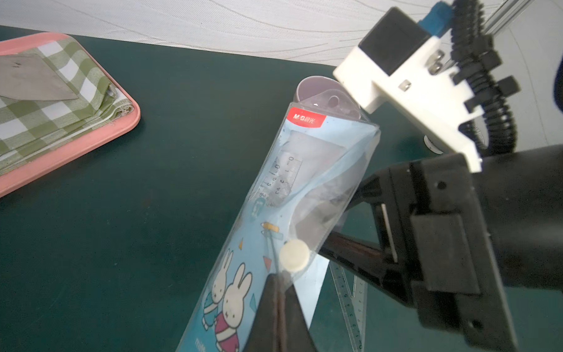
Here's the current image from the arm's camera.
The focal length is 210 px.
What depth would a depth sensor at the camera report for the pink-rimmed tray @ (87, 146) in cm?

I'd say 25.1 centimetres.

distance from point (337, 30) to point (348, 58) in cm?

Close to 42.6 centimetres.

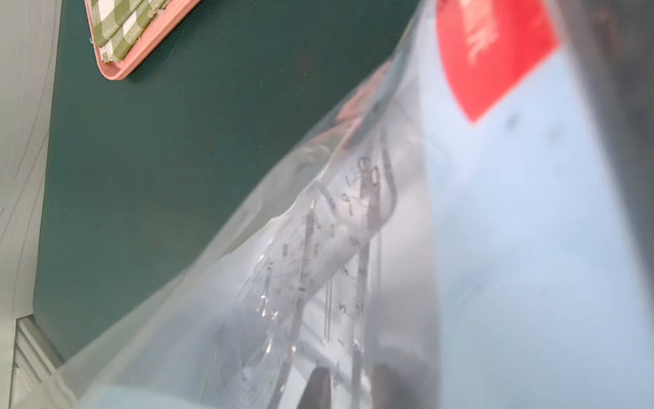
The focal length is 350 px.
What depth would a depth sensor at the camera report for point (218, 112) in cm?

I'd say 30.3 centimetres.

distance from point (220, 188) to point (42, 71) in cm?

Close to 35.1 centimetres.

